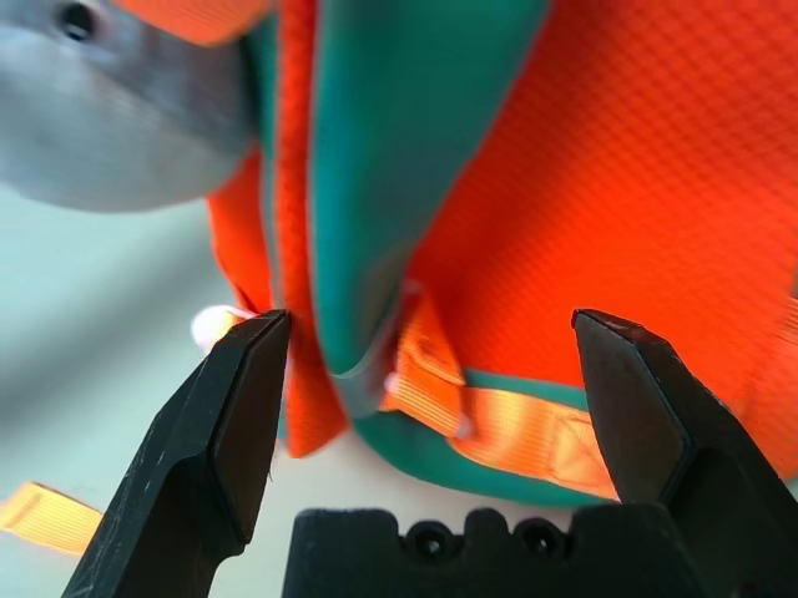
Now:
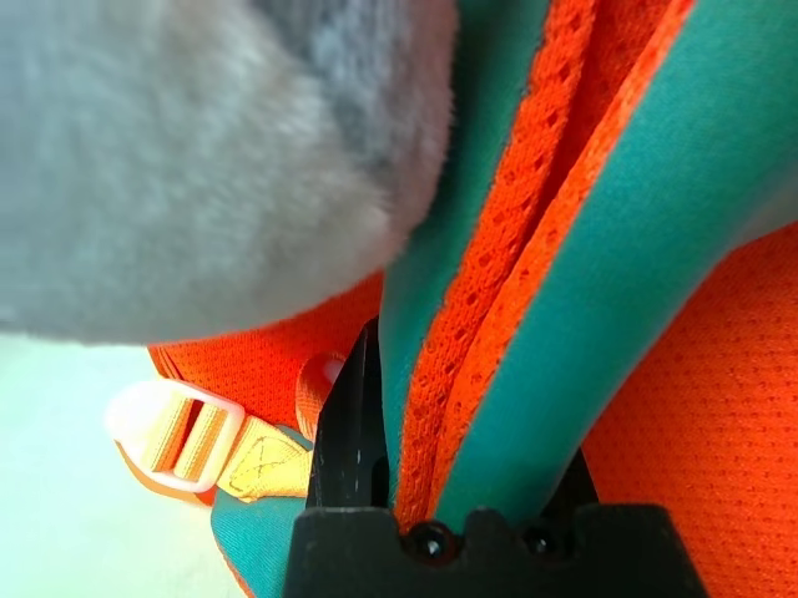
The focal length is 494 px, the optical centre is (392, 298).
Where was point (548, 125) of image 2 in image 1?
out of view
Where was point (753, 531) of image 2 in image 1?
out of view
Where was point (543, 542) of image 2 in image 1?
on the gripper
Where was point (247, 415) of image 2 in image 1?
out of view
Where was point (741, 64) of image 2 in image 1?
out of view
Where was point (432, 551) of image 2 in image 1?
on the gripper
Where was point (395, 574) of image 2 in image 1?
on the gripper
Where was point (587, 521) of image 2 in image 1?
on the gripper
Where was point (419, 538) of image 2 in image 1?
on the gripper
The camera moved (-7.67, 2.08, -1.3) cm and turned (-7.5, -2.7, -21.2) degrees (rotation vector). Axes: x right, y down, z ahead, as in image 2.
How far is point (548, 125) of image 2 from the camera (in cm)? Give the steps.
Same point in image 1: out of view, so can't triangulate
Depth ≈ 5.9 cm
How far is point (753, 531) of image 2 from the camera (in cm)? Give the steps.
Same point in image 1: out of view, so can't triangulate
Depth ≈ 9.7 cm
